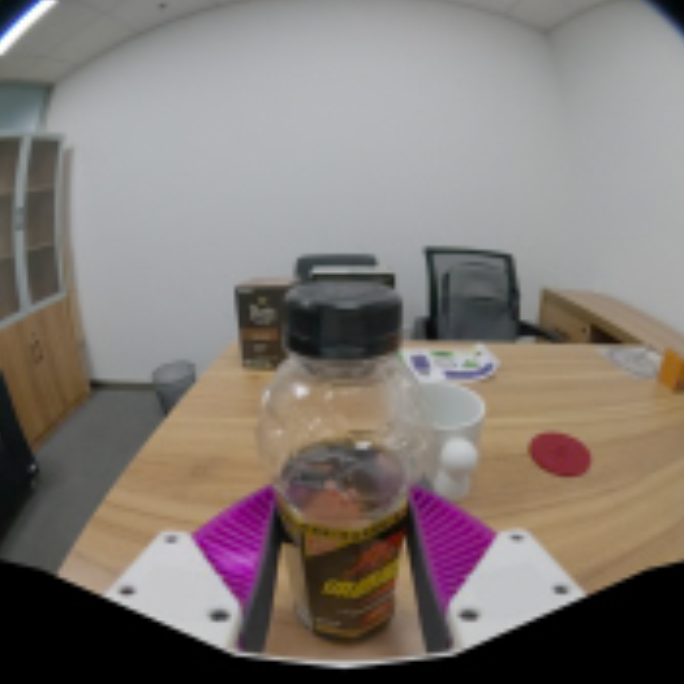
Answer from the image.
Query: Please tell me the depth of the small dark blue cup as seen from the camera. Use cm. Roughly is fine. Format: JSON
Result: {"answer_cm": null}
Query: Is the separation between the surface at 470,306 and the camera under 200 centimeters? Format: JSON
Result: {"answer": true}
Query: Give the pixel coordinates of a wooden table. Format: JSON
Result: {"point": [611, 490]}
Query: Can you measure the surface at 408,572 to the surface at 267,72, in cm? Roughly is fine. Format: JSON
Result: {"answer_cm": 207}
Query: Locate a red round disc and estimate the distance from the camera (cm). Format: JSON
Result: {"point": [560, 447], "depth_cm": 35}
